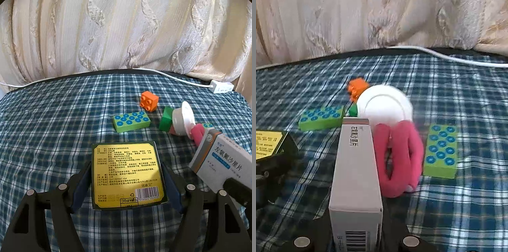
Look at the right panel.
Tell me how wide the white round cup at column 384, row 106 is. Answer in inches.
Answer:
About 2.1 inches across.
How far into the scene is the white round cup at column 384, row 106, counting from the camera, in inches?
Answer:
The white round cup at column 384, row 106 sits about 7.8 inches away.
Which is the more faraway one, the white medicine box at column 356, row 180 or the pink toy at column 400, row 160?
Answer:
The pink toy is further.
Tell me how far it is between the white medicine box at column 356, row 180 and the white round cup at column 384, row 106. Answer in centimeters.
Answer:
Roughly 11.8 centimeters in a straight line.
